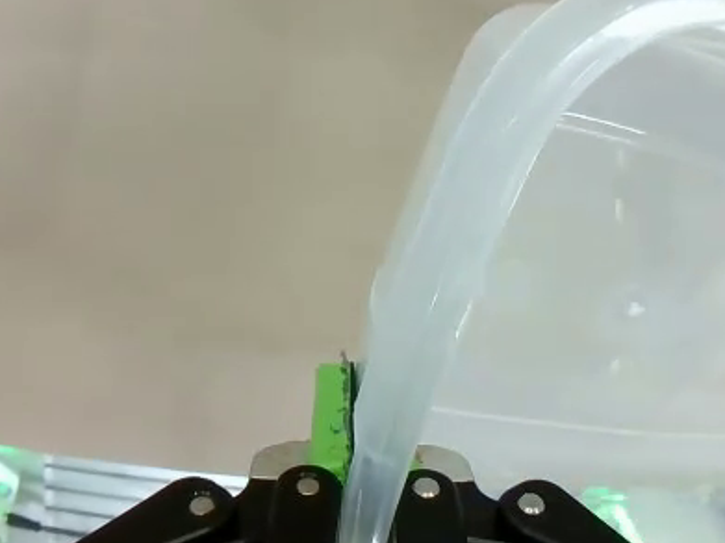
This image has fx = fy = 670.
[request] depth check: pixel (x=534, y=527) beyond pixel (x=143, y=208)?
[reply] No
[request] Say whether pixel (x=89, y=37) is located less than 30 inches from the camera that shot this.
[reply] Yes
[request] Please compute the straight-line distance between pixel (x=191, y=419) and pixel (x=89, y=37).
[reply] 9.6 inches
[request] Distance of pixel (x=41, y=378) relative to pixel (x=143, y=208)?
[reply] 5.3 inches
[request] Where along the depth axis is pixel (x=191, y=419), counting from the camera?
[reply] 16.6 inches
